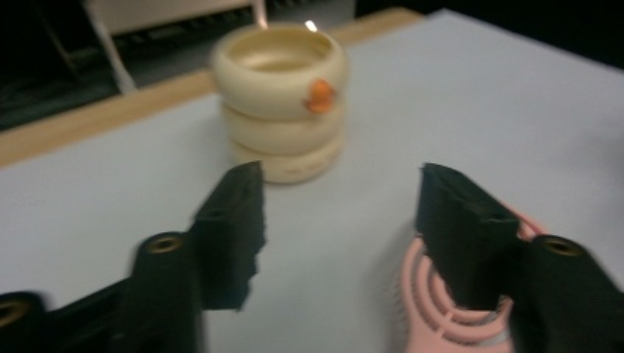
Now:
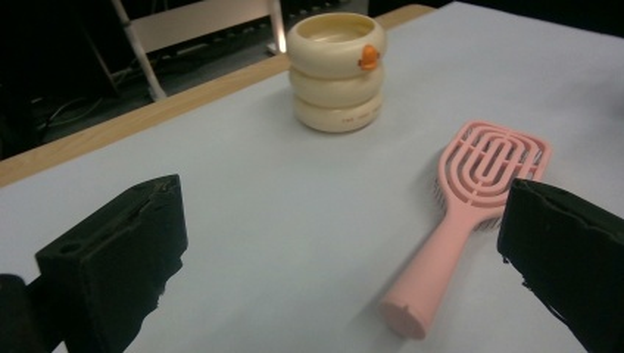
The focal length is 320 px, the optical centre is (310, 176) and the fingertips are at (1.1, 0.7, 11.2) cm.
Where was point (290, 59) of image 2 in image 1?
[217, 90]
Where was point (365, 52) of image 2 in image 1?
[315, 89]
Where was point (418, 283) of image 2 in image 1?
out of view
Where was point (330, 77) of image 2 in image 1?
[268, 117]
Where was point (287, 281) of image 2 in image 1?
out of view
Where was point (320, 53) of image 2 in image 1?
[252, 88]
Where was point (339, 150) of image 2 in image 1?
[278, 211]
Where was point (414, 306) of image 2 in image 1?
out of view
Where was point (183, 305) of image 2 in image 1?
out of view
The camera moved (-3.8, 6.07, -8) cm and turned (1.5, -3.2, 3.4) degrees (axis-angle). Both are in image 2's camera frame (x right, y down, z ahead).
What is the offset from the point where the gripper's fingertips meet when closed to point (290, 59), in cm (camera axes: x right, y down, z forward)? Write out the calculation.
Match in image 1: (217, 90)
Lens distortion: small
Without the rotation = (217, 90) rotated by (-1.5, 3.2, -3.4) degrees = (232, 105)
Shift in x = 232 - 290 = -58 px
Pixels from centre = 232 - 310 = -78 px
Depth = (focal length × move right - pixels from centre × move ahead) / shift = (320 × (-3.8) - (-78) × (-8)) / (-58) = (-1216 - 624) / (-58) = -1840 / (-58) = 31.7 cm
Right of the camera = (x - centre x) × depth / focal length = (290 - 310) × 31.7 / 320 = -2.0 cm
Down from the camera = (y - centre y) × depth / focal length = (59 - 176) × 31.7 / 320 = -11.6 cm
From the fingertips = (right, down, depth) - fingertips = (-2.0, -11.6, 31.7) - (1.1, 0.7, 11.2) = (-3.1, -12.3, 20.5) cm
Between the fingers? no
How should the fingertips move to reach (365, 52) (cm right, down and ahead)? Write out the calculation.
Match in image 1: (315, 89)
Lens distortion: small
Without the rotation = (315, 89) rotated by (-1.5, 3.2, -3.4) degrees = (328, 97)
Shift in y = 97 - 52 = 45 px
Pixels from centre = 97 - 176 = -79 px
Depth = (focal length × move down - pixels from centre × move ahead) / shift = (320 × 6.07 - (-79) × (-8)) / 45 = (1942.4 - 632) / 45 = 1310.4 / 45 = 29.1 cm
Right of the camera ≈ 5.1 cm
Down from the camera ≈ -11.4 cm
From the fingertips = (right, down, depth) - fingertips = (5.1, -11.4, 29.1) - (1.1, 0.7, 11.2) = (4.0, -12.1, 17.9) cm
Between the fingers? no
